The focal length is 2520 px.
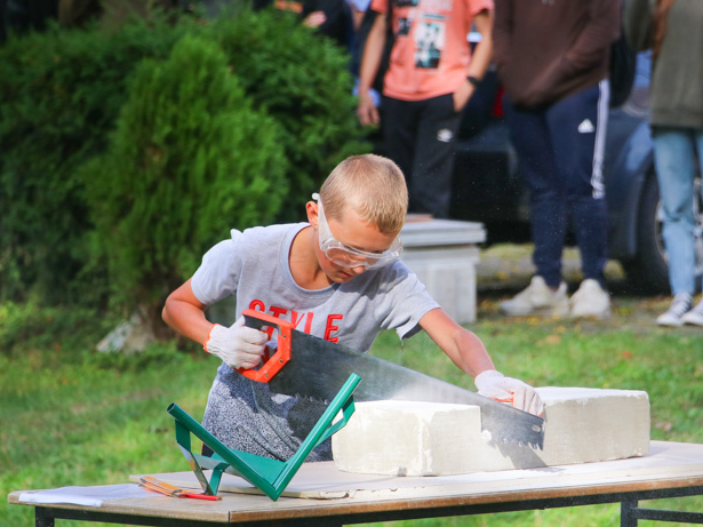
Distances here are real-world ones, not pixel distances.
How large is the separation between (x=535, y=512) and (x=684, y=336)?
4.14m

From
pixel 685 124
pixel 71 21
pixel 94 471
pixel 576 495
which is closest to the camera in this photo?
pixel 576 495

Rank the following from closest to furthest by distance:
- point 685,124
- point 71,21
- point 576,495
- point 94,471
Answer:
1. point 576,495
2. point 94,471
3. point 685,124
4. point 71,21

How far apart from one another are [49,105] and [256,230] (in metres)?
9.96

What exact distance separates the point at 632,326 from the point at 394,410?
10.5m

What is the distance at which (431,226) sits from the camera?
1782 cm

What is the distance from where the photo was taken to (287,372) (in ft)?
23.7

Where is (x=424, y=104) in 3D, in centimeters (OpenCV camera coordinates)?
(52, -112, 1780)

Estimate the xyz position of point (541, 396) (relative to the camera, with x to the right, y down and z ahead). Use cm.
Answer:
(54, 38, 719)

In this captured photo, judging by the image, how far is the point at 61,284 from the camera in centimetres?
1849

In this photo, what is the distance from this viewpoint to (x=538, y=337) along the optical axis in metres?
16.4

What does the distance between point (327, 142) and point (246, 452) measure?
1101cm

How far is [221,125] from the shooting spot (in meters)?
16.1

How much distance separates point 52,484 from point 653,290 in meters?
8.15

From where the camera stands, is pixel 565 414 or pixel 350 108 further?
pixel 350 108

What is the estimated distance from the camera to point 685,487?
6.69m

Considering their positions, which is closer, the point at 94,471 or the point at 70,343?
the point at 94,471

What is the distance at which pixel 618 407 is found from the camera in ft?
24.0

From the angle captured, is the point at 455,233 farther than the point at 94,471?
Yes

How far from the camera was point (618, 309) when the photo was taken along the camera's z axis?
1857 cm

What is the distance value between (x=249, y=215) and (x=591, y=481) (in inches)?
382

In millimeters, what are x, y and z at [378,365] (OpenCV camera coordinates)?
(80, 296, 7334)

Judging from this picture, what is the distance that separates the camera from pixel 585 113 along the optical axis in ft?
56.1
